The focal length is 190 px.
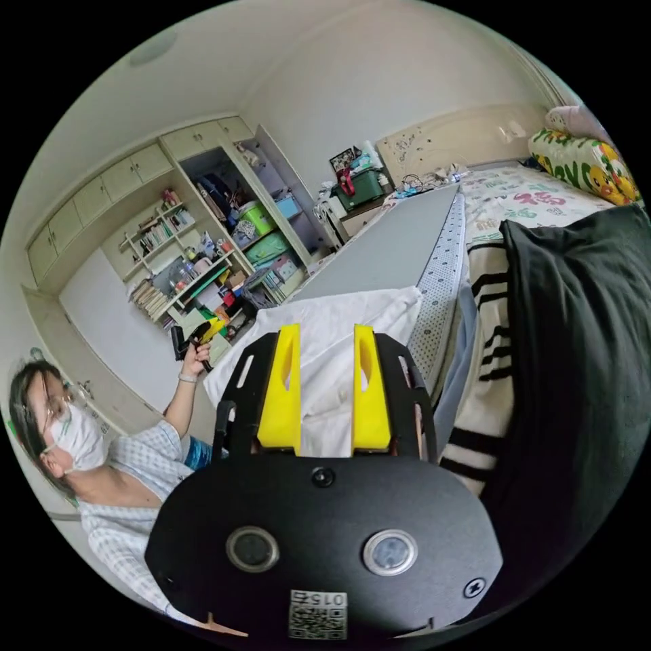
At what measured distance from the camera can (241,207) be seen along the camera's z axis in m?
2.06

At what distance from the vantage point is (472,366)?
141 mm

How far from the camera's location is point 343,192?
185.2 cm

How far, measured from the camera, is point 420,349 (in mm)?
252

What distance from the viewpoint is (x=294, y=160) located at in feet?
6.53

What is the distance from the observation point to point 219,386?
481 millimetres

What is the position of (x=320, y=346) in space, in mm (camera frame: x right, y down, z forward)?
(-12, 28, 349)

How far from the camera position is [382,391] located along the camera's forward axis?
0.249 feet

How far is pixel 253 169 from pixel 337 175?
141.6 centimetres

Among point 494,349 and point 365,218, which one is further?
point 365,218

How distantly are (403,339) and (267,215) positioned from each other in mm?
2693

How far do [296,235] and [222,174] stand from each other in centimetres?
154.3

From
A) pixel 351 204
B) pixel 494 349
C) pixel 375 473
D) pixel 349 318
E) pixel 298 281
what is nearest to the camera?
pixel 375 473

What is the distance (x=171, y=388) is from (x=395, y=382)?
300.9 centimetres

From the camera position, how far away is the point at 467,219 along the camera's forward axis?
0.46 m

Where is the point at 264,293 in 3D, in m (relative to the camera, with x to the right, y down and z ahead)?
(-0.742, -0.450, 2.172)

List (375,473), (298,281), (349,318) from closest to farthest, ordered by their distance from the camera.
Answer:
(375,473)
(349,318)
(298,281)

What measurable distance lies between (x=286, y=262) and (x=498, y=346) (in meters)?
2.79

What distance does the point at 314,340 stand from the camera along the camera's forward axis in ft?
1.23

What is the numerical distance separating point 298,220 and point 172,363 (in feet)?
9.07

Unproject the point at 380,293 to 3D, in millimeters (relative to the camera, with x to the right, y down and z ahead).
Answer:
(107, -75, 371)

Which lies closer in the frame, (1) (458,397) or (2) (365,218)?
(1) (458,397)

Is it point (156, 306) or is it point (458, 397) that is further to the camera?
point (156, 306)
